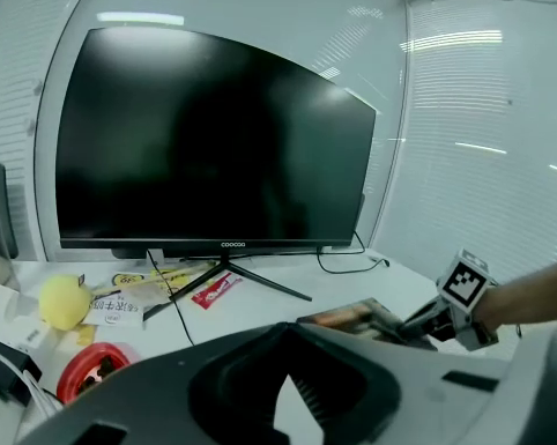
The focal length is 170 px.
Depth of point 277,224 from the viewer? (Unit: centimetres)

34.3 cm.

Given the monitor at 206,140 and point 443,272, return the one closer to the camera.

The monitor at 206,140.

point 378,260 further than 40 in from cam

No.

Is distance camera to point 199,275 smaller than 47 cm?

Yes.

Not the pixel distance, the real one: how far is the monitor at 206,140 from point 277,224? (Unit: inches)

7.7 in.

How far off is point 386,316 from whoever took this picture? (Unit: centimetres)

32.9 cm.

